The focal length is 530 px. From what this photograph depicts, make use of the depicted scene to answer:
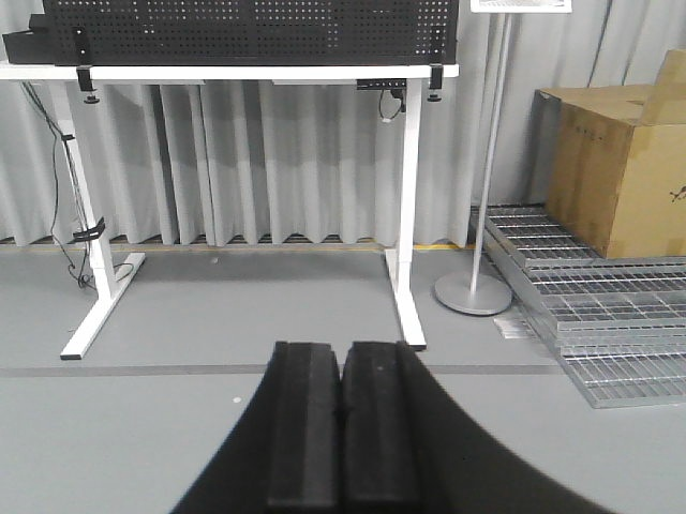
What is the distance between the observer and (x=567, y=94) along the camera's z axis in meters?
2.092

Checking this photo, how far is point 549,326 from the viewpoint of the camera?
1643mm

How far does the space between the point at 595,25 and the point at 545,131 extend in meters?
0.447

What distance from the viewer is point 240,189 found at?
2204mm

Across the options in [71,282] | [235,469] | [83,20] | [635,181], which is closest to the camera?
[235,469]

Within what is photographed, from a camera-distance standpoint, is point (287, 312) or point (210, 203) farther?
point (210, 203)

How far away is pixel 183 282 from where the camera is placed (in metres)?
2.058

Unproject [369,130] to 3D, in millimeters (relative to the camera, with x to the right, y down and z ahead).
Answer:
(105, -443, 2135)

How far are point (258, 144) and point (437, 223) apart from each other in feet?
2.763

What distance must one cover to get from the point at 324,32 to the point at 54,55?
2.175 feet

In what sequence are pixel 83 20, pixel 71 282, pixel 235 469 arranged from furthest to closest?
pixel 71 282 → pixel 83 20 → pixel 235 469

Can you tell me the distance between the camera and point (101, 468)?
1.252 m

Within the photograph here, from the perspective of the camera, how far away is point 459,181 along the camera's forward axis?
2.208 metres

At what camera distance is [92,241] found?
1774 millimetres

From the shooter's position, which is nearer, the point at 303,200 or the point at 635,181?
the point at 635,181

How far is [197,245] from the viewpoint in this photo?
2.297 metres

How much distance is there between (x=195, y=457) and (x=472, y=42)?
1678mm

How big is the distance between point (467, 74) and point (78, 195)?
1451mm

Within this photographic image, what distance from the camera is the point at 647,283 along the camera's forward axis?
1.800m

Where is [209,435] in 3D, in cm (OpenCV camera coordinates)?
(-33.5, 49.2, 134.1)

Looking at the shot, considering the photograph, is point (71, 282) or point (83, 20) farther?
point (71, 282)

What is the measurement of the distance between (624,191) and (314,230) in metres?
1.175

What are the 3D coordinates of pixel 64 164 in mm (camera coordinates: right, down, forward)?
(-1110, -302, 2134)
